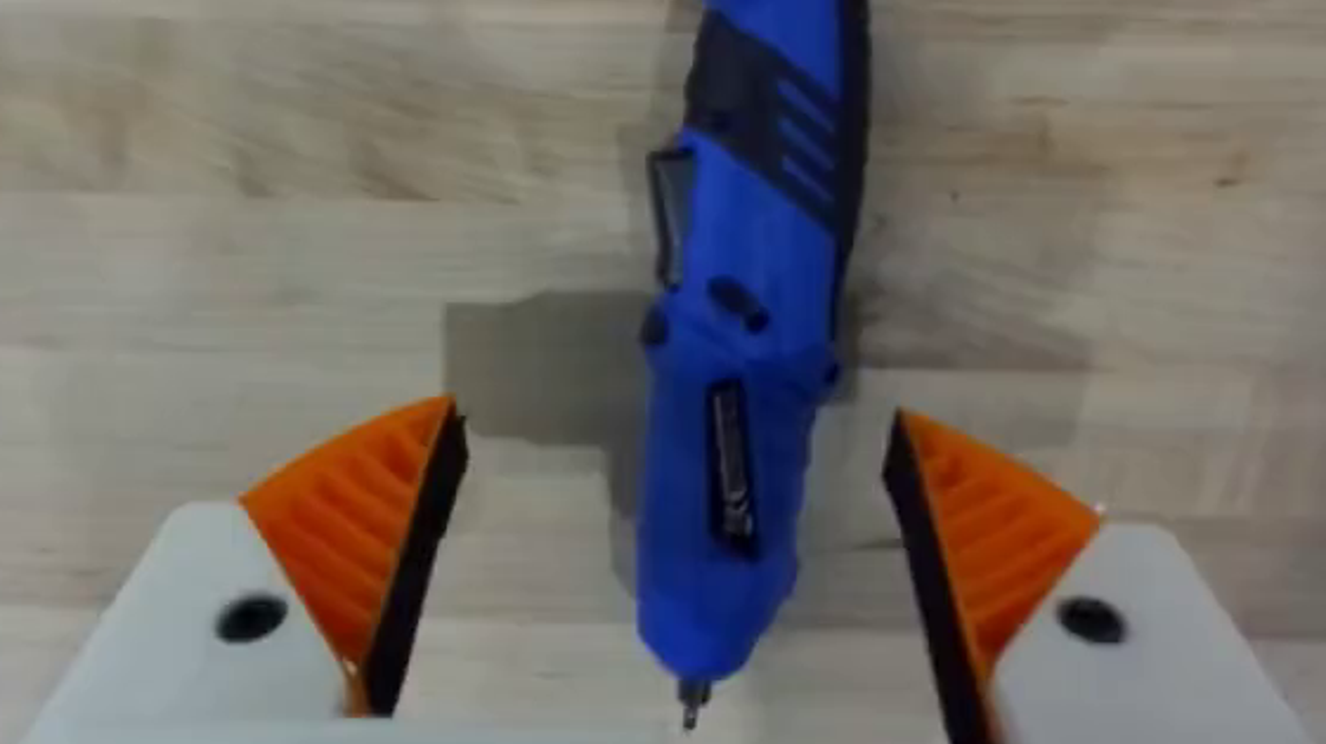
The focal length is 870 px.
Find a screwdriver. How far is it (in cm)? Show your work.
Location: (743, 386)
Opposite edges: (644, 348), (838, 357)
Size in pixels = √((838 - 644)² + (357 - 348)²) = 194 px
True size ≈ 5.2 cm
Distance = focal length × true size / size in pixels = 870 × 5.2 / 194 = 23.3 cm
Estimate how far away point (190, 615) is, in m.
0.15
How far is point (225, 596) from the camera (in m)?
0.15
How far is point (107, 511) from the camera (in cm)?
27.8
